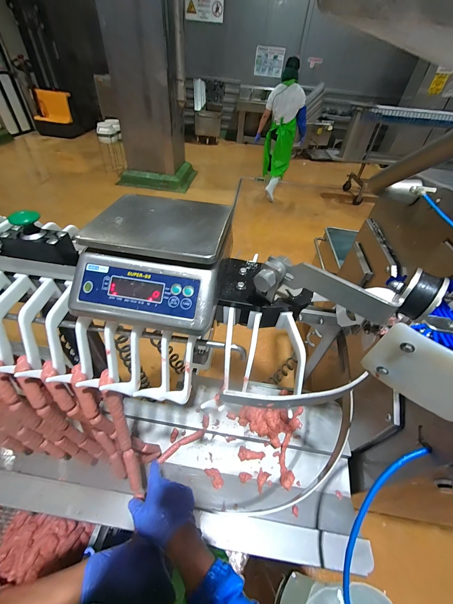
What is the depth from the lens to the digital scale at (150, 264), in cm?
41.8
